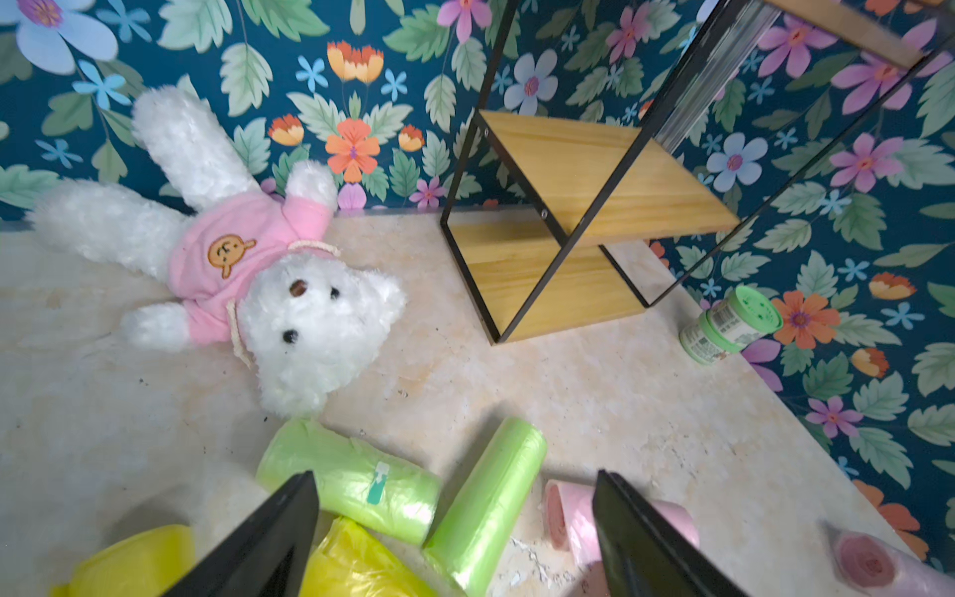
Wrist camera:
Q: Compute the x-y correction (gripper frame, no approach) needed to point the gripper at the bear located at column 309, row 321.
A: The in-plane displacement from the gripper axis to the bear located at column 309, row 321 amounts to 4.8 inches to the left and 1.8 inches down.
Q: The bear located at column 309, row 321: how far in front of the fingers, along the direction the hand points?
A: Along the gripper's pointing direction, the bear located at column 309, row 321 lies ahead of the fingertips by 6.7 inches.
